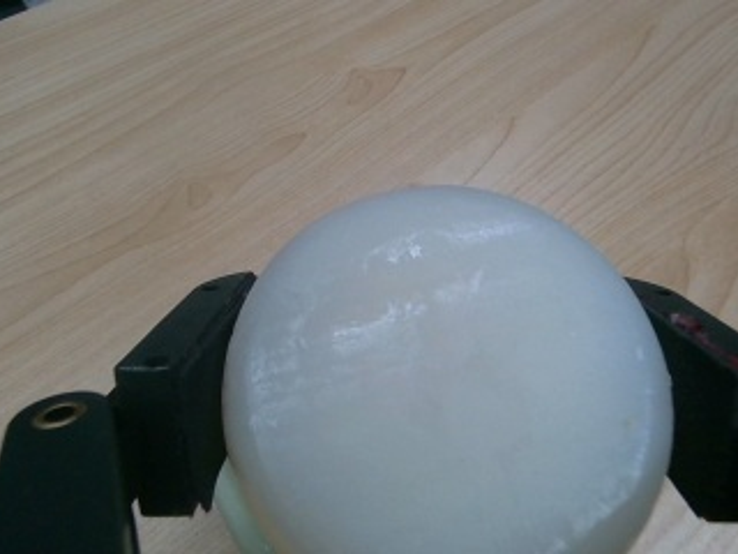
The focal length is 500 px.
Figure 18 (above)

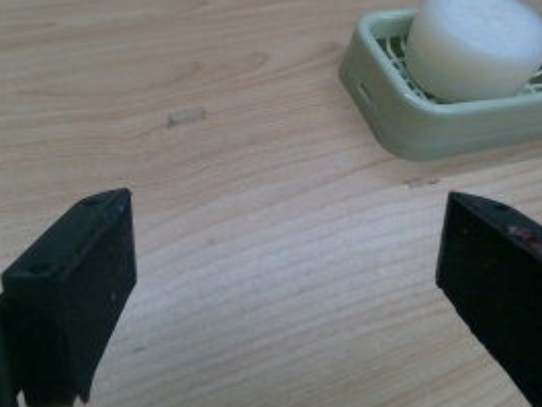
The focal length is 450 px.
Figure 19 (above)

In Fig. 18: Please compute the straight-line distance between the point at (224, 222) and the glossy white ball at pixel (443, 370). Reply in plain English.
distance from the point at (224, 222) to the glossy white ball at pixel (443, 370) is roughly 173 millimeters
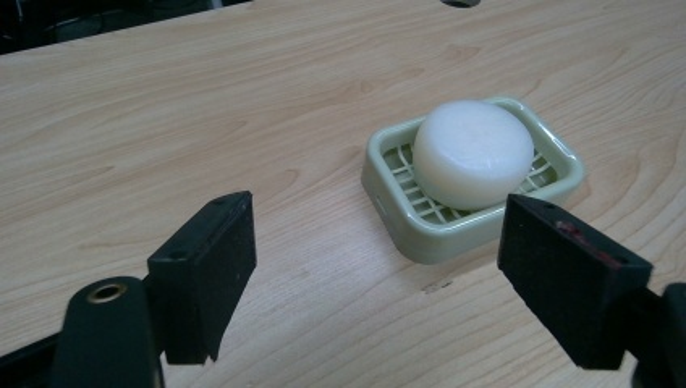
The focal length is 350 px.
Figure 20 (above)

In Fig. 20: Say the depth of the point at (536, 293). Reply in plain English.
From where the picture was taken, the point at (536, 293) is about 83 millimeters away.
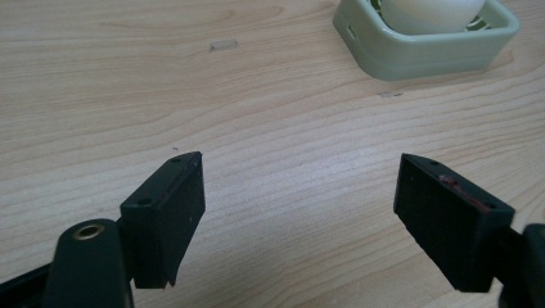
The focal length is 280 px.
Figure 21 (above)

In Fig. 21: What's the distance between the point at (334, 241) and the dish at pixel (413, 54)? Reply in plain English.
The real-world distance between the point at (334, 241) and the dish at pixel (413, 54) is approximately 139 millimeters.
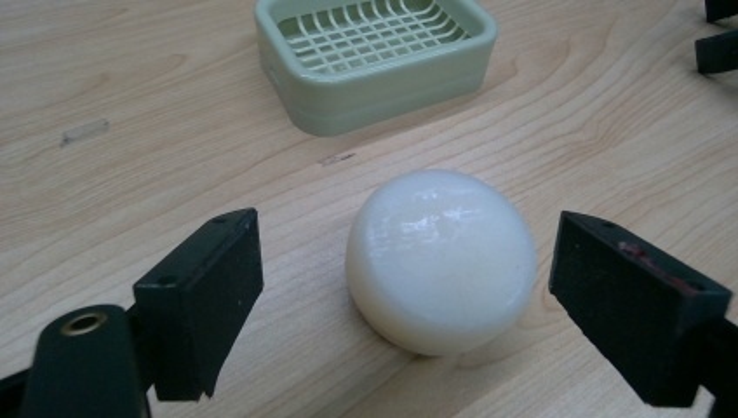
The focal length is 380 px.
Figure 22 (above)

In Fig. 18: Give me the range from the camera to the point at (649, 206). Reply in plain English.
From where the picture was taken, the point at (649, 206) is about 220 millimeters away.
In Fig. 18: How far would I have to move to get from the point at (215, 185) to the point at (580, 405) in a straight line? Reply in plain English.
The Euclidean distance from the point at (215, 185) to the point at (580, 405) measures 199 millimeters.
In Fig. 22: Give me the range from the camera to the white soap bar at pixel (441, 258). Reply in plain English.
The camera sees the white soap bar at pixel (441, 258) at a depth of 121 millimeters.
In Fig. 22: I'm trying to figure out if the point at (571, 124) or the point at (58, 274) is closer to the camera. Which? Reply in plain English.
Between the point at (571, 124) and the point at (58, 274), the one that comes first in depth is the point at (58, 274).
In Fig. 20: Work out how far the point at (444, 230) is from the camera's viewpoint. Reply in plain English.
The picture puts the point at (444, 230) at a depth of 186 millimeters.
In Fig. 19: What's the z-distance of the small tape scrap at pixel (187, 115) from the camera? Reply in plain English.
From where the picture was taken, the small tape scrap at pixel (187, 115) is about 232 millimeters away.
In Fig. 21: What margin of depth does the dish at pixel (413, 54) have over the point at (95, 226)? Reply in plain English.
The difference in camera distance, the dish at pixel (413, 54) minus the point at (95, 226), is 125 millimeters.
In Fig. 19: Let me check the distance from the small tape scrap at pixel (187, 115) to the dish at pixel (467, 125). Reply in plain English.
Straight-line distance, the small tape scrap at pixel (187, 115) to the dish at pixel (467, 125): 142 millimeters.
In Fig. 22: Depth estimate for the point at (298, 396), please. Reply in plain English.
From where the picture was taken, the point at (298, 396) is about 132 millimeters away.
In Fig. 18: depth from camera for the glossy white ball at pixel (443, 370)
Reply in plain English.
The distance from the camera to the glossy white ball at pixel (443, 370) is 67 millimeters.
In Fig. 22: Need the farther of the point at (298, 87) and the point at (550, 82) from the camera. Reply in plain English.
Of the point at (298, 87) and the point at (550, 82), the one with the larger depth is the point at (550, 82).
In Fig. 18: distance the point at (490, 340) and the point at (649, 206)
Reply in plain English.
Between the point at (490, 340) and the point at (649, 206), the distance is 191 millimeters.
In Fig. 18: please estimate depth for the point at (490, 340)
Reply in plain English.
The depth of the point at (490, 340) is 68 millimeters.
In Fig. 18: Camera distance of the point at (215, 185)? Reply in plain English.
The estimated depth of the point at (215, 185) from the camera is 229 millimeters.
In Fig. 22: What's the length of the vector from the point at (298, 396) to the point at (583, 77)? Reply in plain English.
Straight-line distance, the point at (298, 396) to the point at (583, 77): 247 millimeters.
